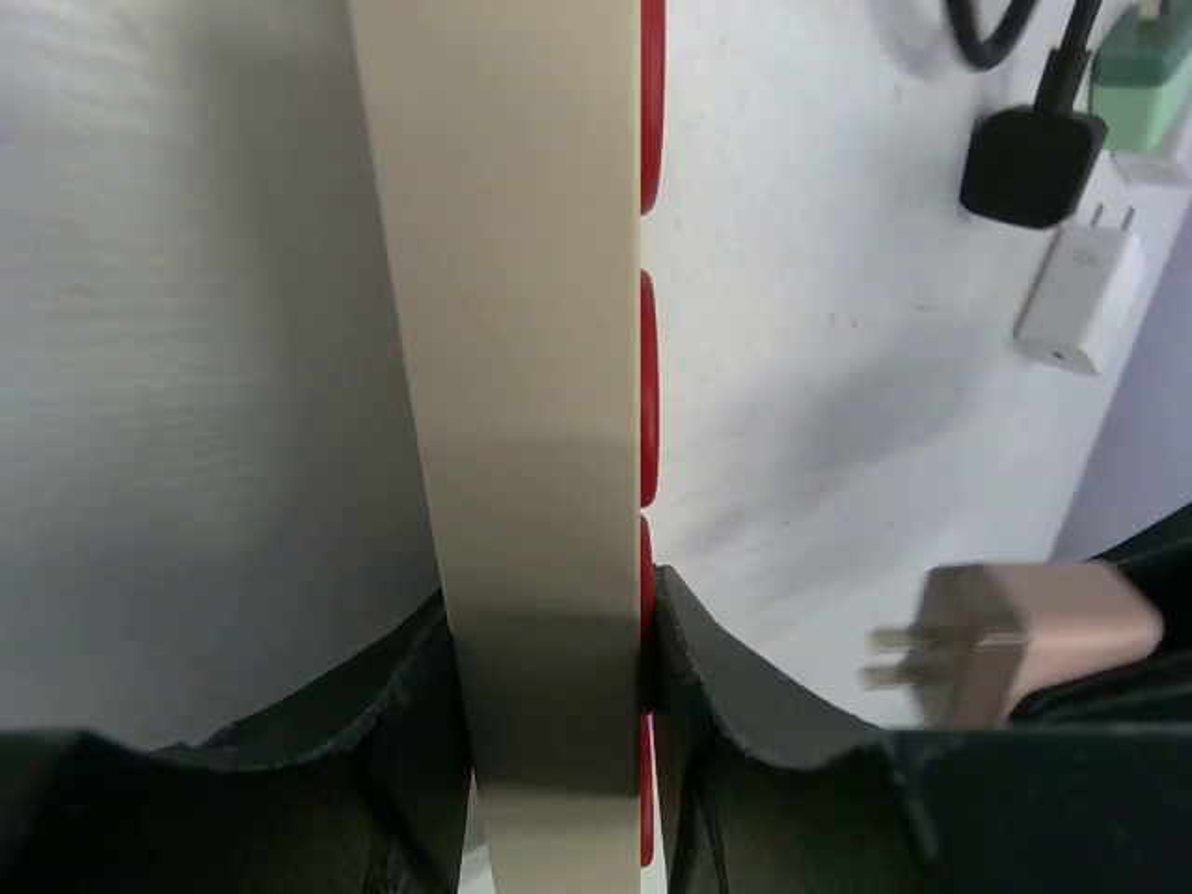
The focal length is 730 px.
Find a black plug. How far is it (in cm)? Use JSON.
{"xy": [1030, 164], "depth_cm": 22.1}
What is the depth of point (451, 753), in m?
0.108
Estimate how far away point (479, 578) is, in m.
0.098
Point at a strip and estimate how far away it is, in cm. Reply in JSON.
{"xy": [531, 373], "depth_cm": 8.4}
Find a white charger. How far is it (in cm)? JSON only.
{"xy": [1077, 298], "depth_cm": 31.2}
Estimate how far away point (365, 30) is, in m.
0.068
